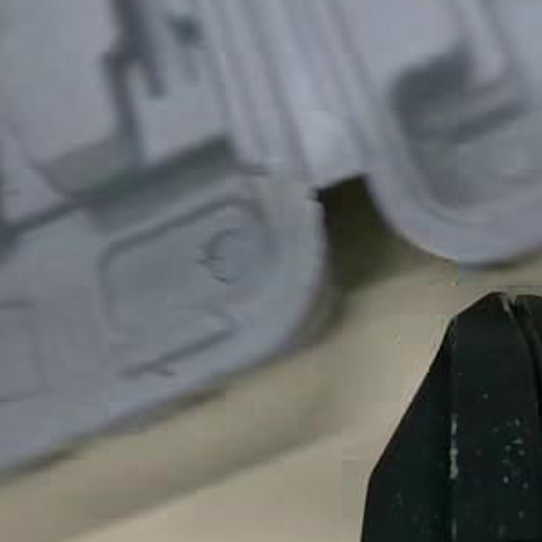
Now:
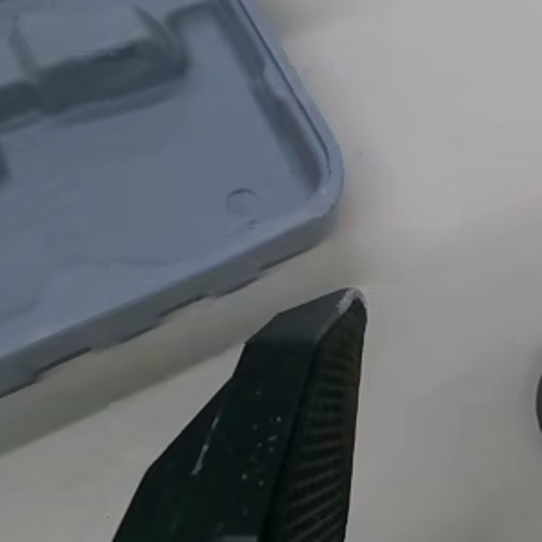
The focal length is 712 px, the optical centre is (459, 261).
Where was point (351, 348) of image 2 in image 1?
on the gripper
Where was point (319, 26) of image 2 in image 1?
out of view
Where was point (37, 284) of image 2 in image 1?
out of view
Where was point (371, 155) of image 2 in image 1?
out of view
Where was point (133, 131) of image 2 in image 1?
out of view
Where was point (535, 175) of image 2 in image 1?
out of view
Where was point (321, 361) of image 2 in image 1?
on the gripper
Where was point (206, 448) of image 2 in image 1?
on the gripper
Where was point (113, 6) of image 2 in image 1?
out of view
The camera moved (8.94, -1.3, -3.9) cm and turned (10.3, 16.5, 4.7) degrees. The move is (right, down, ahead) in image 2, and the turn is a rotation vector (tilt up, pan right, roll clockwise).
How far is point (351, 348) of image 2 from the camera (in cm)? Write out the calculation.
Same point in image 1: it moves with the camera, so can't triangulate
Estimated depth ≈ 9.4 cm
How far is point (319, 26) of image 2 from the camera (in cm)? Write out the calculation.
Same point in image 1: out of view, so can't triangulate
Estimated depth ≈ 19.9 cm
